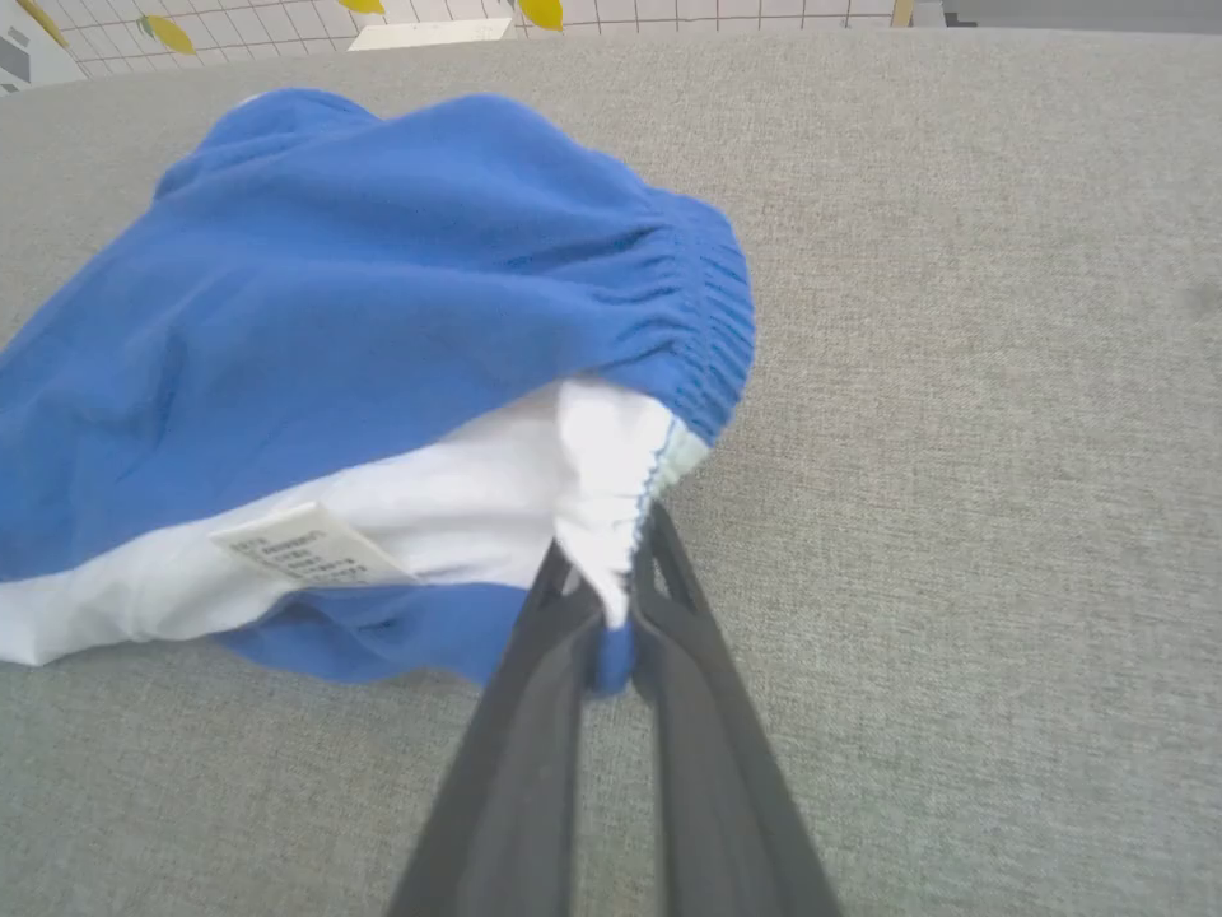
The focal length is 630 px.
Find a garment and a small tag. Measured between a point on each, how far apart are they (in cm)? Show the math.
Garment: at (381, 373), depth: about 11.2 cm
Small tag: at (302, 545), depth: about 12.2 cm
Offset across the image: about 3.7 cm
Depth offset = 12.2 - 11.2 = 1.0 cm
Total distance = sqrt(offset across the image^2 + depth offset^2) = sqrt(3.7^2 + 1.0^2) = 3.8 cm
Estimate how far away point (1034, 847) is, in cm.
12.9
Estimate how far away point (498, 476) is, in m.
0.111
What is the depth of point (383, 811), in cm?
15.6
